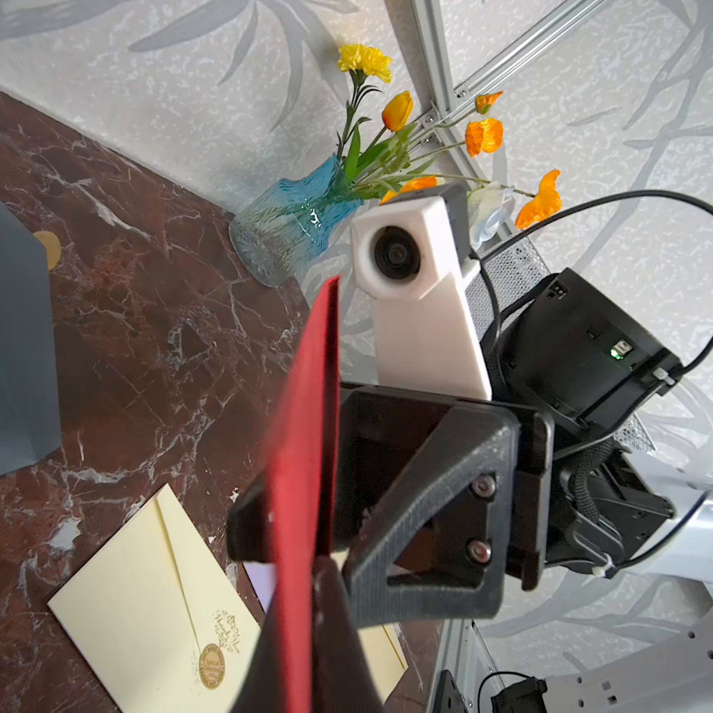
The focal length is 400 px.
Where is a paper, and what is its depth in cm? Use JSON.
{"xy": [386, 659], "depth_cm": 45.9}
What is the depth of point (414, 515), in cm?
11.1
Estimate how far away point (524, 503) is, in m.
0.147
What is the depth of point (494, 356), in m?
0.221
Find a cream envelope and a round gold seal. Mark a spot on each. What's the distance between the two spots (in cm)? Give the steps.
Cream envelope: at (154, 616), depth ~ 26.5 cm
Round gold seal: at (210, 664), depth ~ 28.3 cm
Offset across the image ~ 5.3 cm
Depth offset = 28.3 - 26.5 = 1.8 cm
Straight-line distance = sqrt(offset across the image**2 + depth offset**2) = sqrt(5.3**2 + 1.8**2) = 5.6 cm
